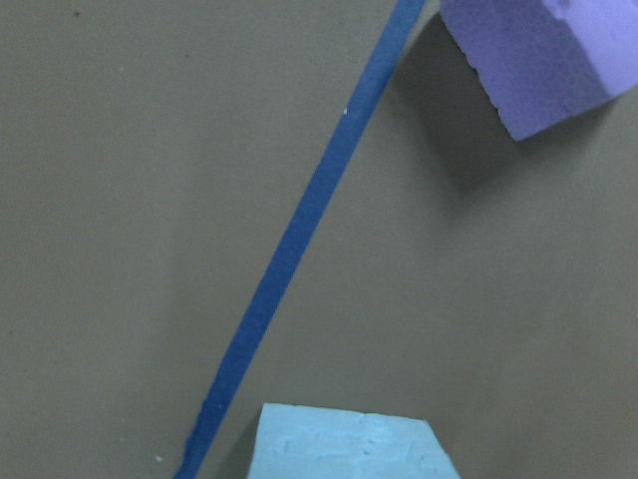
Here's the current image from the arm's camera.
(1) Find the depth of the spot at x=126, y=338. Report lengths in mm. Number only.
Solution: 172
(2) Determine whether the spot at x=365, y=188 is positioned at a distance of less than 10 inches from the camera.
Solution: yes
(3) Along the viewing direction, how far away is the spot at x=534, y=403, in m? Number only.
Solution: 0.177
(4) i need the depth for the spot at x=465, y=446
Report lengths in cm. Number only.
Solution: 17.6
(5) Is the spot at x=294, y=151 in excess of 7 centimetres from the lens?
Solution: yes
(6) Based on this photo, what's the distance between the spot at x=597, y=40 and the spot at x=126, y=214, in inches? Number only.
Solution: 6.2
